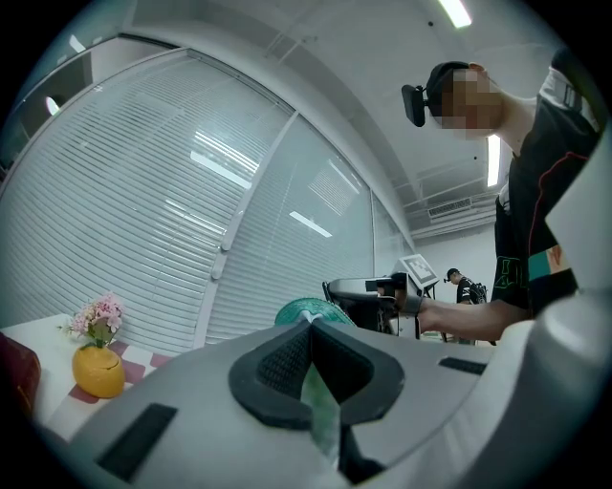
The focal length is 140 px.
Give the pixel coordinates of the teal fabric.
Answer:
[322, 414]

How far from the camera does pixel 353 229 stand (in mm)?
1036

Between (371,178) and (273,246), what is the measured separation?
62.59 inches

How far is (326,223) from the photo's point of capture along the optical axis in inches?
33.33

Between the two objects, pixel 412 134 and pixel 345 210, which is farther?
pixel 412 134

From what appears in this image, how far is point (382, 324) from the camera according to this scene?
0.208 m

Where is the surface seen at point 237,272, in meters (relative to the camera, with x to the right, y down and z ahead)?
(-0.249, 0.093, 0.475)

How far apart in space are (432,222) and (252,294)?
10.827 ft

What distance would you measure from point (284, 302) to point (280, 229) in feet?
1.028

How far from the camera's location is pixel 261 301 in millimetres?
509

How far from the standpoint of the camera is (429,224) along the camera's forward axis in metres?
2.433

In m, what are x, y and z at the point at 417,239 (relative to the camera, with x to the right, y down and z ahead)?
(2.386, -0.155, 2.713)

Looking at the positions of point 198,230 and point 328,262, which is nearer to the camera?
point 198,230

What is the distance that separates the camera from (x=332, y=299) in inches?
8.98

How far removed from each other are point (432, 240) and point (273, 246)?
3.504 metres

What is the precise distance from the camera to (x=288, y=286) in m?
0.596

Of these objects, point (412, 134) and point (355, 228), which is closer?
point (355, 228)

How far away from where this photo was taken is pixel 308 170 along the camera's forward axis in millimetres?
847
